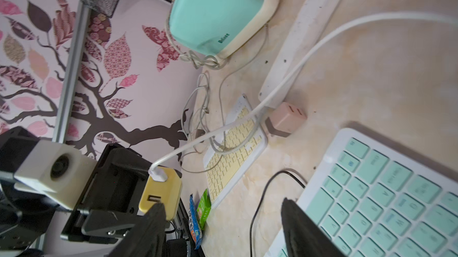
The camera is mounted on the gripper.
If the yellow plug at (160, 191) slid sideways at a constant speed, which way, right or left, would get it out of the photo later?
1) left
2) right
2
Which side of the image, right or left, is farther from the yellow plug?
1) left
2) right
2
